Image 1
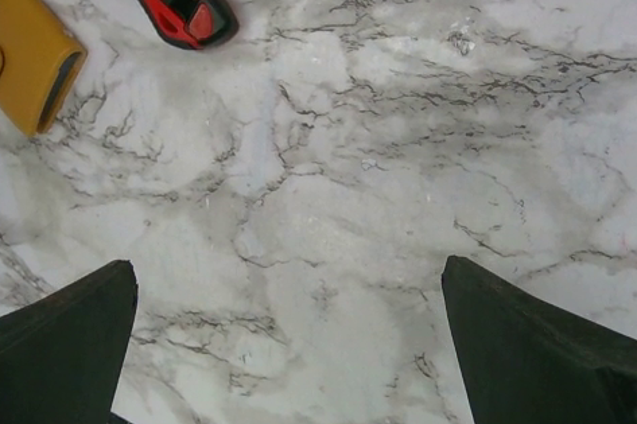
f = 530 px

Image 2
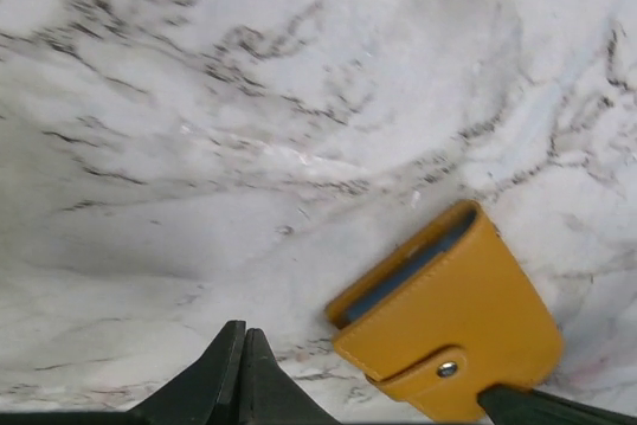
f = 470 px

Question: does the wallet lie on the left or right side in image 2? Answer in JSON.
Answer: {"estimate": "right"}

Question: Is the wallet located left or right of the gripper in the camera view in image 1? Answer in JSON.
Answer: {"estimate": "left"}

